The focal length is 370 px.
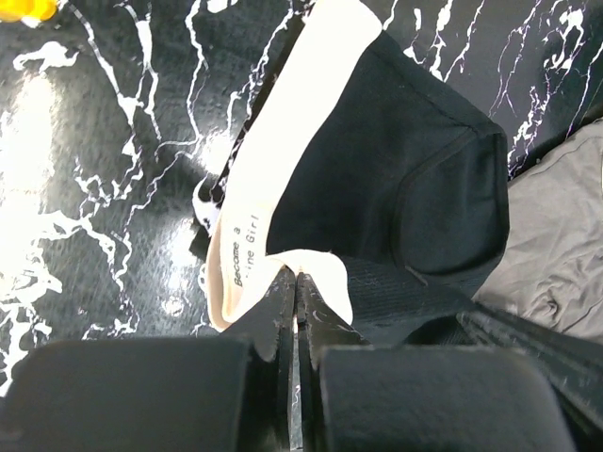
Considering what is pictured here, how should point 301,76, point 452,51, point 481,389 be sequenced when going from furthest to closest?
1. point 452,51
2. point 301,76
3. point 481,389

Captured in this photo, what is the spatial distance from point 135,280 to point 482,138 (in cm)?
25.0

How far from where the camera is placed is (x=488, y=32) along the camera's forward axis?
0.24 meters

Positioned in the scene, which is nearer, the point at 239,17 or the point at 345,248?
the point at 239,17

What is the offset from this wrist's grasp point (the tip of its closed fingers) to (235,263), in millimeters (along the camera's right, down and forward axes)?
(-36, 0, 59)

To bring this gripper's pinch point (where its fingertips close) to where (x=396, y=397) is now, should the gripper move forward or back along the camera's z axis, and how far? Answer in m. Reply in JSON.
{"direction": "back", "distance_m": 0.105}

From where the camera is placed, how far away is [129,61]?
168 mm

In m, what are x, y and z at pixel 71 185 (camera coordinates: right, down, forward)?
(-0.112, -0.021, 0.175)

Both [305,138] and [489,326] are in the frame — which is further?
[305,138]

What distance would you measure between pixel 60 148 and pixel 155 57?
0.200ft

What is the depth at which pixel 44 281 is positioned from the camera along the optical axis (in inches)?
7.28

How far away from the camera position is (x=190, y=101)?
18.4 cm

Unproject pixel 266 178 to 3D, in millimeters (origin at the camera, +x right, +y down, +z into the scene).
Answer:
(-21, -29, 208)

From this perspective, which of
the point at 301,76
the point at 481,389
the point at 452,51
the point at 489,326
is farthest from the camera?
the point at 452,51

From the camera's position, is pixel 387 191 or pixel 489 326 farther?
pixel 387 191

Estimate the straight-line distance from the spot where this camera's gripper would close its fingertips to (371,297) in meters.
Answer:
0.04

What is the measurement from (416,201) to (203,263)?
15.1 cm

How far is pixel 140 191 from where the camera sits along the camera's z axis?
0.620ft

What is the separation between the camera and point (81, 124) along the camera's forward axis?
0.17 metres

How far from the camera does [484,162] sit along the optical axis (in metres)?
0.27

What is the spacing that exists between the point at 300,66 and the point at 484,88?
5.58 inches

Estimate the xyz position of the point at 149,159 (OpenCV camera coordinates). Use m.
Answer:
(-0.078, -0.035, 0.185)

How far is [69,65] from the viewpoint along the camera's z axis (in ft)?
0.52

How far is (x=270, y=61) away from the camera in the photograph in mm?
193

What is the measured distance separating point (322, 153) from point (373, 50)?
0.07 m

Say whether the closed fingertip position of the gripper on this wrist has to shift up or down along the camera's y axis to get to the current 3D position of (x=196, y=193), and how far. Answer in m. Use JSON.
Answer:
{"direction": "up", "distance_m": 0.039}

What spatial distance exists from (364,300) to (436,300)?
1.54 inches
